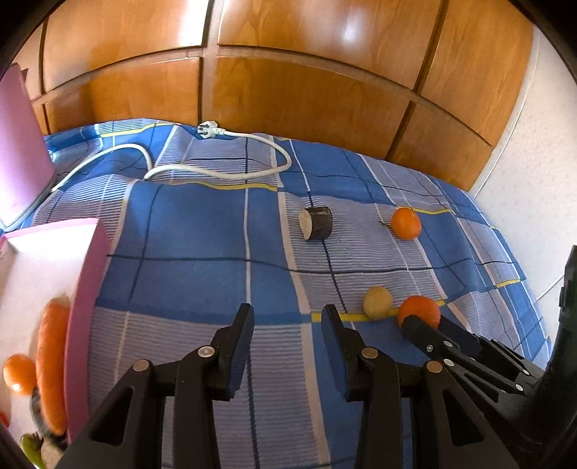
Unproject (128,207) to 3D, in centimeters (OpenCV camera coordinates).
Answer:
(-15.9, -4.4, 17.9)

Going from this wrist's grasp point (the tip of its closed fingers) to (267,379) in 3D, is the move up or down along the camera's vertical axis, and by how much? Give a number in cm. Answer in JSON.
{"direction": "down", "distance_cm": 4.8}

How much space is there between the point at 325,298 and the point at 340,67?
366 mm

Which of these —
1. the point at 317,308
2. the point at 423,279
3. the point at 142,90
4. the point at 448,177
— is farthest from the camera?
the point at 448,177

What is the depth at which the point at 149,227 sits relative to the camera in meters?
0.181

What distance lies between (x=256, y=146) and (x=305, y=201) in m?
0.123

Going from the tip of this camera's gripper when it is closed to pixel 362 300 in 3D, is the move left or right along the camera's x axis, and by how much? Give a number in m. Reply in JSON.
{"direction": "right", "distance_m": 0.064}

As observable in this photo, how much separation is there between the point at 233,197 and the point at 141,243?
107 millimetres

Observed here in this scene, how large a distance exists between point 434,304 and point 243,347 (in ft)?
0.501

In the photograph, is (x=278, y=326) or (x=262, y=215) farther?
(x=262, y=215)

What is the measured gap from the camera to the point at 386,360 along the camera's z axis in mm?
70

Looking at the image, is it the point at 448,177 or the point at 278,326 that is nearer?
the point at 278,326

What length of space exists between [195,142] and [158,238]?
205mm

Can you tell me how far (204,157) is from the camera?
259 mm

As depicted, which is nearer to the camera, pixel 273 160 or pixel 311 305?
pixel 311 305

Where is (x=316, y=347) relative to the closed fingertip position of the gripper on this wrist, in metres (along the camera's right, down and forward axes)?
(0.022, 0.034, 0.017)

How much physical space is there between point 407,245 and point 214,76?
382 millimetres

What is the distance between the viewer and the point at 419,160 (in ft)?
1.406

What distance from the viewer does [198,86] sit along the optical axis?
0.267 m

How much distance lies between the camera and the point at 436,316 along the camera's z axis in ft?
0.467

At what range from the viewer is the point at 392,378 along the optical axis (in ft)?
0.199

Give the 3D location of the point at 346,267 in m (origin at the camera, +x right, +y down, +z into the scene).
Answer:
(0.057, 0.015, 0.204)

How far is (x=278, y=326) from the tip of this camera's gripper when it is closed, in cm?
3.1

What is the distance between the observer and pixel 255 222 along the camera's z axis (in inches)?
8.43

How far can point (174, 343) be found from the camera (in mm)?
128

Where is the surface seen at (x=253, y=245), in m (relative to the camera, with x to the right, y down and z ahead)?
(-0.029, -0.006, 0.198)

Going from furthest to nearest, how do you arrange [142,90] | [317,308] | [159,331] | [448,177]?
[448,177], [142,90], [317,308], [159,331]
